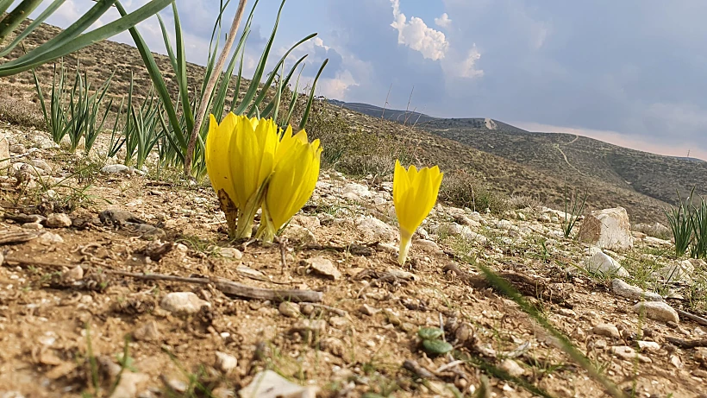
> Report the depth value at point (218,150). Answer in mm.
885
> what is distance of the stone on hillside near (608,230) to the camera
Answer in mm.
2178
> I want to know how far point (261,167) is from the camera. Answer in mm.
871
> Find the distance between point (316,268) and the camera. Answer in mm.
832
